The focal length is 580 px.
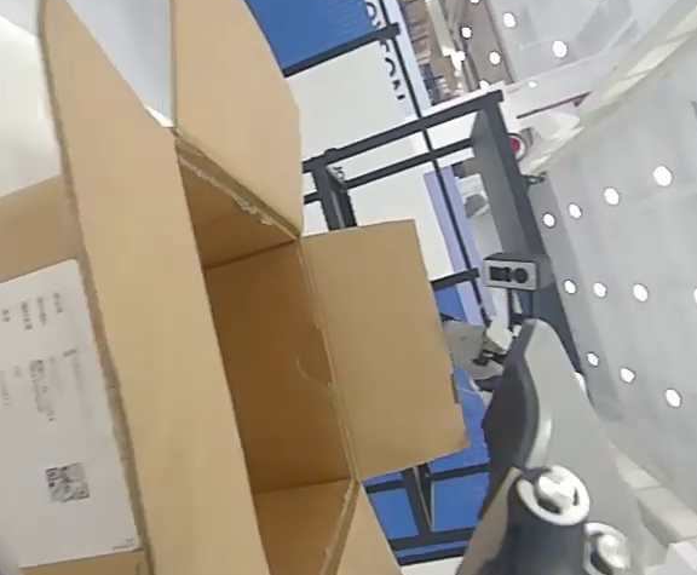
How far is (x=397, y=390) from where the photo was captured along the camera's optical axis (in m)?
0.551

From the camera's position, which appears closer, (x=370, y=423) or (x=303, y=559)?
(x=303, y=559)

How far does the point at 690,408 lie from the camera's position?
5.905 meters

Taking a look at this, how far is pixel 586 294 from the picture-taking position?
657.1cm

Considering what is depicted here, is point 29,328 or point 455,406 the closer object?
point 29,328

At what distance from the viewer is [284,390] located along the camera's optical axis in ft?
1.730

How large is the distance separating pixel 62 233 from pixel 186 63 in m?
0.096

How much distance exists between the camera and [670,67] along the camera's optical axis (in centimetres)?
551.9

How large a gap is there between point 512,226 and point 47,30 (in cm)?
112.2

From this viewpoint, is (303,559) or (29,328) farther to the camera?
(303,559)

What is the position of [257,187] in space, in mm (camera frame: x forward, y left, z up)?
(365, 57, 64)

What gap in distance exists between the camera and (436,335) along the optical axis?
578 millimetres

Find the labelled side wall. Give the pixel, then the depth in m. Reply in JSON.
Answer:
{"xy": [42, 406], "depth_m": 0.222}

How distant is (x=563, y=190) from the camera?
6698 millimetres

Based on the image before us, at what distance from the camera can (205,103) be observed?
0.909 ft

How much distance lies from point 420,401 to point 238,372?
0.171 metres

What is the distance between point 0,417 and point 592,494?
0.225 meters

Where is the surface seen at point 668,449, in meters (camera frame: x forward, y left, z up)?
(5.993, -3.018, -1.544)
